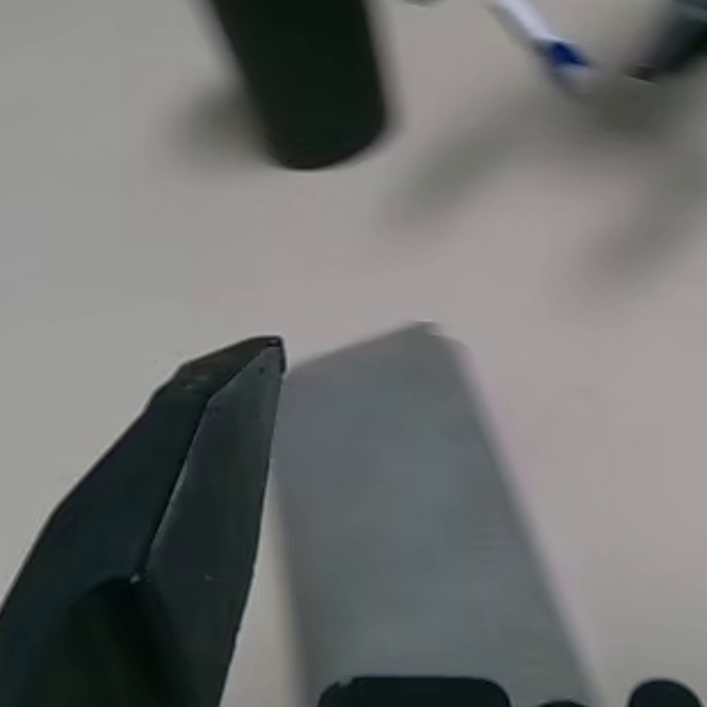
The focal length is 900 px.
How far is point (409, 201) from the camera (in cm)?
35.0
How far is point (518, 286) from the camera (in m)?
0.303
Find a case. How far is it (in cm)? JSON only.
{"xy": [411, 498], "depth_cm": 21.3}
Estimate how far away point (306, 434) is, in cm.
23.2
